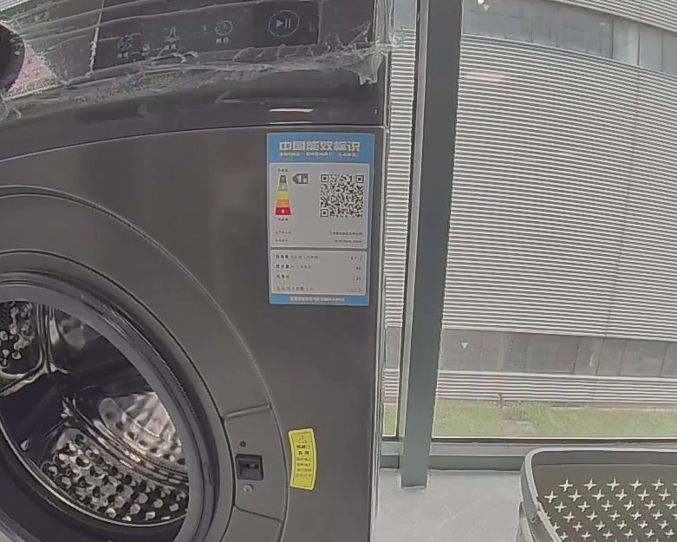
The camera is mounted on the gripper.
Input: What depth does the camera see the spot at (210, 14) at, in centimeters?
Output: 27.4 cm
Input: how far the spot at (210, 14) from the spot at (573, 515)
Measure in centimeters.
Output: 73.5 cm
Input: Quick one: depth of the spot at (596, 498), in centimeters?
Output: 54.6 cm
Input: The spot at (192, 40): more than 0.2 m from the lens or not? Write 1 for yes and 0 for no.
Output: 1
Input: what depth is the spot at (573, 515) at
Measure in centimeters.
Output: 55.2 cm
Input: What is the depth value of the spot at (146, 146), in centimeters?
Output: 29.4 cm
